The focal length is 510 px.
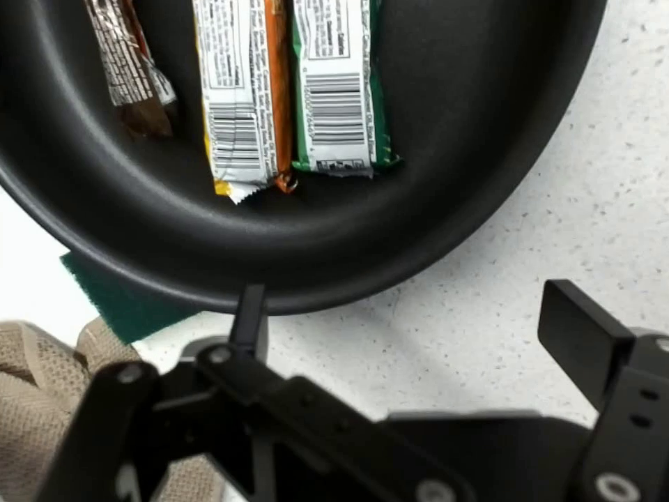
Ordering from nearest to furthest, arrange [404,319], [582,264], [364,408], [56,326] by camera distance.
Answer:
1. [582,264]
2. [404,319]
3. [364,408]
4. [56,326]

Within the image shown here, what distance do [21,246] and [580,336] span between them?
13.29 inches

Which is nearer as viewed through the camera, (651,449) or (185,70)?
(651,449)

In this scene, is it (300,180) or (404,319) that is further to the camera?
(404,319)

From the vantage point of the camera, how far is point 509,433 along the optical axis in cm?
9.1

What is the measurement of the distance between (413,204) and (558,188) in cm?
7.0

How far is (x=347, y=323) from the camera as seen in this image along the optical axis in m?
0.305

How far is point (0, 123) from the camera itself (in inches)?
9.48

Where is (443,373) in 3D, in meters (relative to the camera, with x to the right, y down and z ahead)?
(0.064, 0.072, 0.306)

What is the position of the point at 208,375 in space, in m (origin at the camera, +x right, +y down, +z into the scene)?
(-0.026, 0.026, 0.104)

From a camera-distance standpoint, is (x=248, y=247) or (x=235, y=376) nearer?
(x=235, y=376)

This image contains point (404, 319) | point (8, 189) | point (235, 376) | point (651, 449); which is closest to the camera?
point (651, 449)

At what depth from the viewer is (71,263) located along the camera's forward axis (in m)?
0.306

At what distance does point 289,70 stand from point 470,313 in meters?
0.161

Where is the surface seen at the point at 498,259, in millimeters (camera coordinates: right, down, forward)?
(85, 4, 270)

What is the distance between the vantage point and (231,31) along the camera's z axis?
0.218m

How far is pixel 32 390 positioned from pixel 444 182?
31.0 centimetres

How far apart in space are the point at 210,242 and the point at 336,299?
86 millimetres

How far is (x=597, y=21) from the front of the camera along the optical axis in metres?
0.166

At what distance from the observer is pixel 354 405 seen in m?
0.329

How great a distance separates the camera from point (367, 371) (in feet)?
1.038

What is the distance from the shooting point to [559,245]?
0.856ft

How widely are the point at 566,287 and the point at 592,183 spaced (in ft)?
0.383
